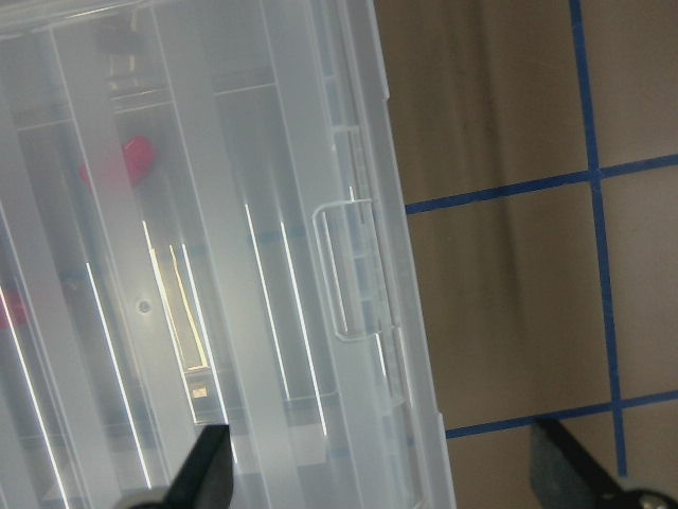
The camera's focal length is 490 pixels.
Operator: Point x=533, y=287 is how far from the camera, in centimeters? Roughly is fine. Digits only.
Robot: 49
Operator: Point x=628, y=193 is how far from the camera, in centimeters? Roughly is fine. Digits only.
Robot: 47
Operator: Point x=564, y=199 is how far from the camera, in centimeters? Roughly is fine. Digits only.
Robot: 47
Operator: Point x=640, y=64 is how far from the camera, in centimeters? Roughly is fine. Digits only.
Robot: 45
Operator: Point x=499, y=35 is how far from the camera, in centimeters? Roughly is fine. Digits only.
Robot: 45
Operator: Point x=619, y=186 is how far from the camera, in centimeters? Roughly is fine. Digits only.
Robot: 47
